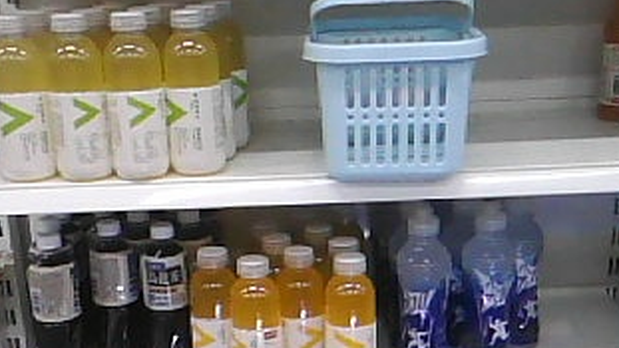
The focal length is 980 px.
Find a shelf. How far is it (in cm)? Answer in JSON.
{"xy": [568, 168], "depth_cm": 113.4}
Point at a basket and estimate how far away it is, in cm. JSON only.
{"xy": [389, 114], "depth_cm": 106.2}
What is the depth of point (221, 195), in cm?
112.4
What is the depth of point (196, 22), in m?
1.095
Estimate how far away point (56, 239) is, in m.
1.272
